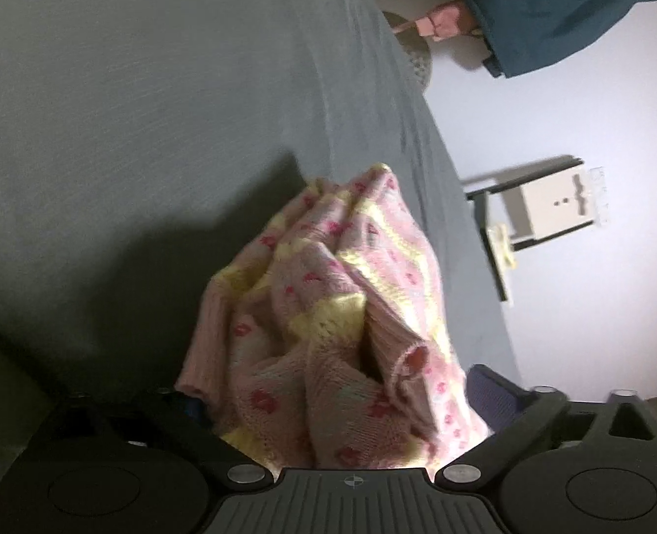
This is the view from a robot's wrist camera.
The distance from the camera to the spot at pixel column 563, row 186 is 1.47 m.
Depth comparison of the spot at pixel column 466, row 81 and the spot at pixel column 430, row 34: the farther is the spot at pixel column 466, row 81.
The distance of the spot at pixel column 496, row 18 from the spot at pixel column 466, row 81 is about 0.50 m.
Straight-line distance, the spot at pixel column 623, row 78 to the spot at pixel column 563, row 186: 0.64 m.
